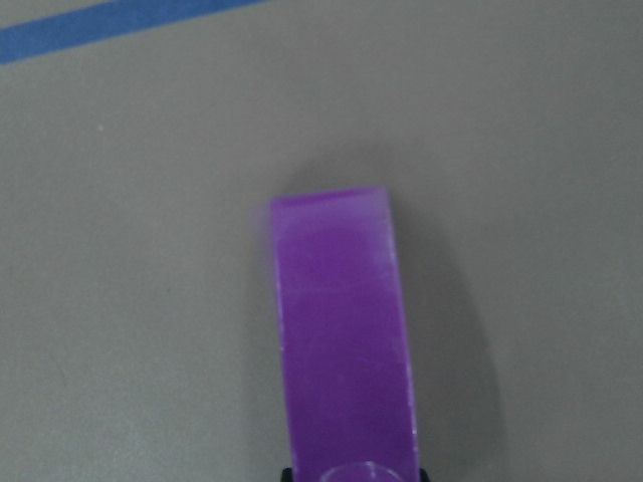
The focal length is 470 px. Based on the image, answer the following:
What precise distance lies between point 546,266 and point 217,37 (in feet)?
0.386

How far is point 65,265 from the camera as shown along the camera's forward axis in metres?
0.144

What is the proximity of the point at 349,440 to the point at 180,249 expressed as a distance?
0.073m

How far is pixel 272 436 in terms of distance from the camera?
0.149 metres

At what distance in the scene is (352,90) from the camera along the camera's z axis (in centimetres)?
13.5

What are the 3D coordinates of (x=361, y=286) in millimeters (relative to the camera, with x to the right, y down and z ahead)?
(10, 11, 122)

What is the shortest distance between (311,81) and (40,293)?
0.346 ft

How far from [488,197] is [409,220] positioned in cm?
2.4

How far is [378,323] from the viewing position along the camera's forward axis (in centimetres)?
12.2

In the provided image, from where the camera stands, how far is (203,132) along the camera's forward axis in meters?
0.138

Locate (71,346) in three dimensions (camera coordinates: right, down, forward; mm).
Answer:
(-79, 33, 148)

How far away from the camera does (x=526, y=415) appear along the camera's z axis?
145 mm

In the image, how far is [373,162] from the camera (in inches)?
5.38

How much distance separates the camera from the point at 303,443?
0.121 meters

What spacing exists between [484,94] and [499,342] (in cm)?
7.4

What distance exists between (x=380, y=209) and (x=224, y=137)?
0.051 m

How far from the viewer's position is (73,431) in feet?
0.500

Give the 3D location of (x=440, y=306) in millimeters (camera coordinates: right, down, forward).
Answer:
(36, 19, 141)
